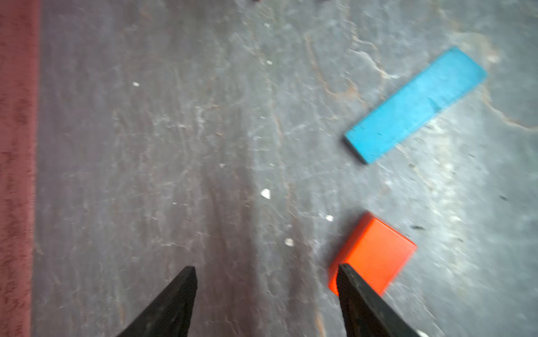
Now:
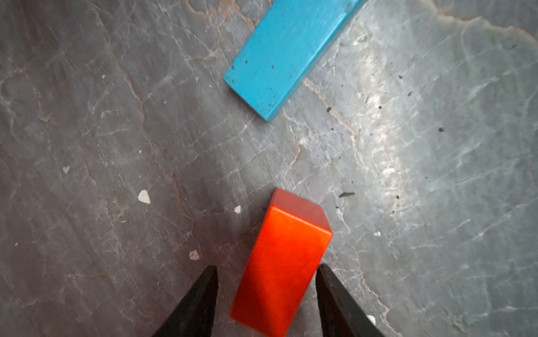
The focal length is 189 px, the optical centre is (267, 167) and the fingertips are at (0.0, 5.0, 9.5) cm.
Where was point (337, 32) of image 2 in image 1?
[427, 121]
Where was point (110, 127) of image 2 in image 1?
[257, 146]
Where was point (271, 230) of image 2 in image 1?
[371, 234]
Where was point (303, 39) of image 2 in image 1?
[402, 122]
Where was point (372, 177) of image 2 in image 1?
[440, 219]
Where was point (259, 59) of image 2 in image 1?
[372, 128]
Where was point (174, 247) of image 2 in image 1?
[277, 232]
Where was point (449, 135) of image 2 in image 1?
[510, 203]
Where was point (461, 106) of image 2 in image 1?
[522, 185]
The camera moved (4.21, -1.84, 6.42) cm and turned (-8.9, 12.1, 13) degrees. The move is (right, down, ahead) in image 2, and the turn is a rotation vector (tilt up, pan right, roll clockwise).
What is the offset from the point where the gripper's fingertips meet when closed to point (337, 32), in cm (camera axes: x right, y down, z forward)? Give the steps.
In image 1: (427, 121)
Lens distortion: small
With the camera's turn undone = (427, 121) rotated by (8.9, -12.1, -13) degrees = (360, 68)
Parallax in y = 68 - 32 = 36 px
Pixels from centre = 68 - 167 = -99 px
Depth = (focal length * move down - pixels from centre * move ahead) / parallax = (189 * (-1.84) - (-99) * 6.42) / 36 = (-347.76 - (-635.58)) / 36 = 287.82 / 36 = 8.0 cm
Right of the camera ≈ 3.0 cm
Down from the camera ≈ -5.3 cm
From the fingertips = (right, down, depth) - fingertips = (3.0, -5.3, 8.0) - (0.0, 5.0, 9.5) = (3.0, -10.3, -1.5) cm
Is that point where the fingertips would close? no
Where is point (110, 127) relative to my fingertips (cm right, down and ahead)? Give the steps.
In image 1: (257, 146)
Lens distortion: small
With the camera's turn undone = (257, 146) rotated by (8.9, -12.1, -13) degrees = (207, 122)
Parallax in x = 207 - 110 = 97 px
Pixels from centre = 207 - 267 = -60 px
Depth = (focal length * move right - pixels from centre * move ahead) / parallax = (189 * 4.21 - (-60) * 6.42) / 97 = (795.69 - (-385.2)) / 97 = 1180.89 / 97 = 12.2 cm
Right of the camera ≈ -10.2 cm
Down from the camera ≈ -2.4 cm
From the fingertips = (right, down, depth) - fingertips = (-10.2, -2.4, 12.2) - (0.0, 5.0, 9.5) = (-10.2, -7.4, 2.7) cm
Is that point where the fingertips would close? no
